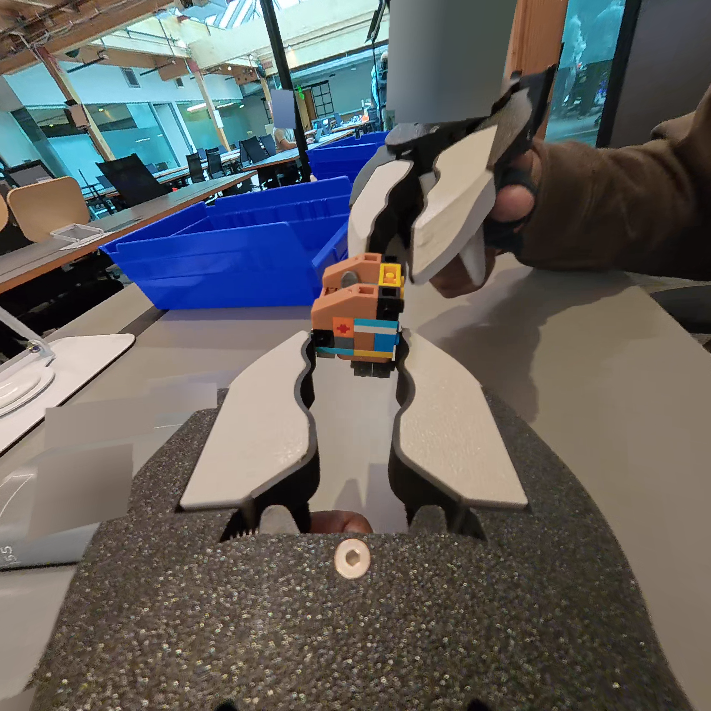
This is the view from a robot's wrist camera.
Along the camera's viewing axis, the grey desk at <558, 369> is 0.7 feet out.
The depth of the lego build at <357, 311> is 0.4 feet.
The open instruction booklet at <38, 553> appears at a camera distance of 0.5 feet.
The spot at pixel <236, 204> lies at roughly 1.7 feet from the camera.
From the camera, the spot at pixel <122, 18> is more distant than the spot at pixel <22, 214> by 10.3 feet.
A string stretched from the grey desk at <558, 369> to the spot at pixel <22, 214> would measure 6.9 feet.
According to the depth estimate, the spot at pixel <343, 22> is 16.3 feet from the camera.
